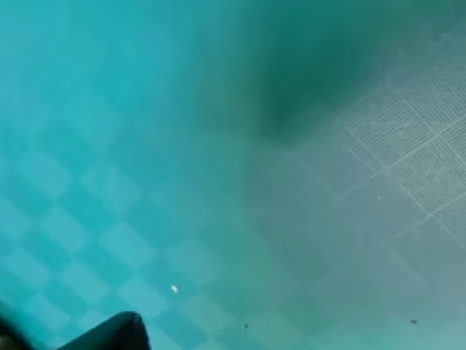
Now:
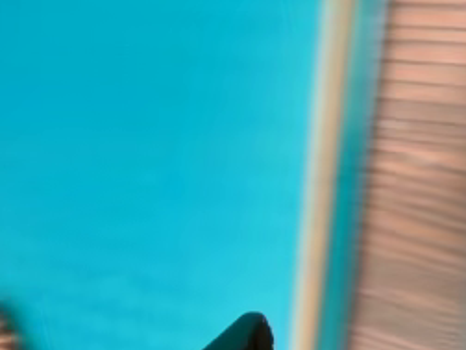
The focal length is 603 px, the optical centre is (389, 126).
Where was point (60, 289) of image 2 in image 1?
[101, 311]
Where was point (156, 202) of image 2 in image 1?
[271, 185]
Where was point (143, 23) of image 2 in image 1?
out of view
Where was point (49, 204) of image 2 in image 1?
[29, 172]
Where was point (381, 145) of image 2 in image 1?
out of view
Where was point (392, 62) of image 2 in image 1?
out of view
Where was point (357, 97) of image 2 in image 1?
out of view
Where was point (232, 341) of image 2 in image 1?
on the gripper
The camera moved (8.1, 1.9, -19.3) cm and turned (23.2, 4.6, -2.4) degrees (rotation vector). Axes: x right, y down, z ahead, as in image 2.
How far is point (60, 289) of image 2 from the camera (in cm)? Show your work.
Same point in image 1: (101, 311)
Lens distortion: small
Corrected for the turn = (101, 311) rotated by (-23.2, -4.6, 2.4) degrees = (-62, 638)
Disparity in y = 638 - 289 = 349 px
Pixels from centre = 638 - 126 = 512 px
Depth = (focal length × move down - pixels from centre × move ahead) / disparity = (603 × 1.9 - 512 × (-19.3)) / 349 = (1145.7 - (-9881.6)) / 349 = 11027.3 / 349 = 31.6 cm
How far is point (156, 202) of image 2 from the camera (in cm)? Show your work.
Same point in image 1: (271, 185)
Lens distortion: small
Corrected for the turn = (271, 185) rotated by (-23.2, -4.6, 2.4) degrees = (191, 454)
Disparity in y = 454 - 202 = 252 px
Pixels from centre = 454 - 126 = 328 px
Depth = (focal length × move down - pixels from centre × move ahead) / disparity = (603 × 1.9 - 328 × (-19.3)) / 252 = (1145.7 - (-6330.4)) / 252 = 7476.1 / 252 = 29.7 cm
